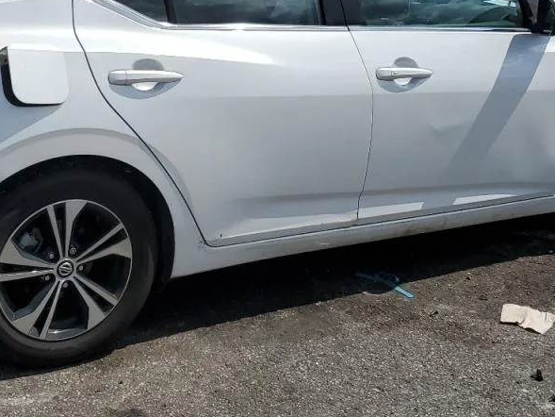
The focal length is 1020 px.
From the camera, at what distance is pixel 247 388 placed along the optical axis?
3.49 m

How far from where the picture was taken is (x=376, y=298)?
170 inches

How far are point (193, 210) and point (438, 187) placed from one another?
118 centimetres

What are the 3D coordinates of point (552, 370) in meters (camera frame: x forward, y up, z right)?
(3.78, -0.57, 0.97)

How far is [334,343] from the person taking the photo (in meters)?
3.86

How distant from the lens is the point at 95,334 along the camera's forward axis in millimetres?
3538

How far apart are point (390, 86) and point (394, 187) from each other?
16.6 inches

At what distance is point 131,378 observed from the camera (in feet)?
11.5

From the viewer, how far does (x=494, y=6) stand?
14.7 feet

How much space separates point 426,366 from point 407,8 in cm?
146

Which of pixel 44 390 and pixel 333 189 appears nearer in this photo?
pixel 44 390

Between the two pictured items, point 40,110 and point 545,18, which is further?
point 545,18

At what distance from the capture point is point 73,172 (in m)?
3.31

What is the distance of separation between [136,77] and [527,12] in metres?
1.98

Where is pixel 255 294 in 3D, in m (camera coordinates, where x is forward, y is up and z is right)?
(4.30, -0.36, -0.09)

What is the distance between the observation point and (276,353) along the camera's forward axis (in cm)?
376

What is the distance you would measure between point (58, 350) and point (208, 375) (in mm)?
524

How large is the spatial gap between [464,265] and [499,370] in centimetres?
106

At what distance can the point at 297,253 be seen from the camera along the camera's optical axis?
4131mm

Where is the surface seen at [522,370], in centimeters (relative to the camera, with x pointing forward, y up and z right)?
(377, -57, 86)
